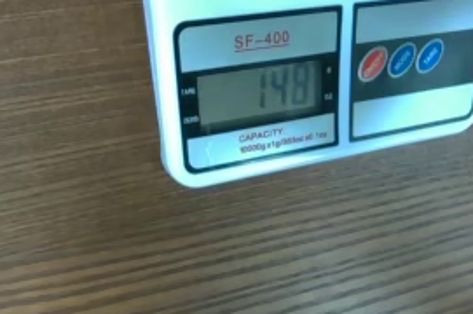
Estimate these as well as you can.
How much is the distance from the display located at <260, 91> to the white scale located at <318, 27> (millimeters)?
Around 33mm, point to point.
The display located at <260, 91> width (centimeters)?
Probably around 1.9cm.
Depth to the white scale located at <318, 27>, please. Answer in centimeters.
Roughly 21.3cm.
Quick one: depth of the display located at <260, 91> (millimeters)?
Around 213mm.
